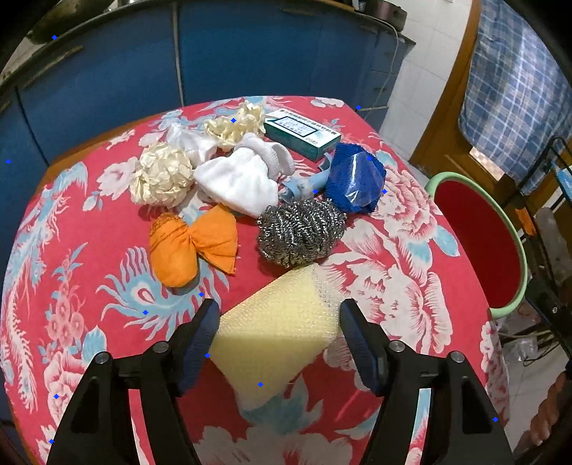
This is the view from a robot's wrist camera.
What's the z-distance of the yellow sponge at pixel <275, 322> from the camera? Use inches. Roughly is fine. 5 inches.
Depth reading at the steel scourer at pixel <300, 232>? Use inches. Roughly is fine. 5 inches.
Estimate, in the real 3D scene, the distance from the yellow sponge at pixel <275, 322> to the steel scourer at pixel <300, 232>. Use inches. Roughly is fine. 2 inches.
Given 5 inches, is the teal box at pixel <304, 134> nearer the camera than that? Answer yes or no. No.
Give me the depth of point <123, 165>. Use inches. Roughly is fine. 8 inches.
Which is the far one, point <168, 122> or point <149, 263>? Point <168, 122>.
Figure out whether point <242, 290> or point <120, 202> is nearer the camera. Point <242, 290>.
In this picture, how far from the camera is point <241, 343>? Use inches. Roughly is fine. 4 inches.
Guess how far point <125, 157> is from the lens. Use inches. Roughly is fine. 8 inches.
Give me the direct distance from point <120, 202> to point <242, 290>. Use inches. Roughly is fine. 6 inches.
